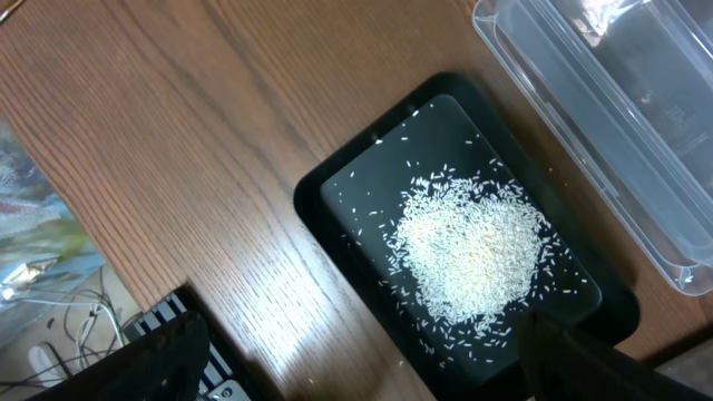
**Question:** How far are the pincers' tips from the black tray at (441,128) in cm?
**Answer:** ~27.9 centimetres

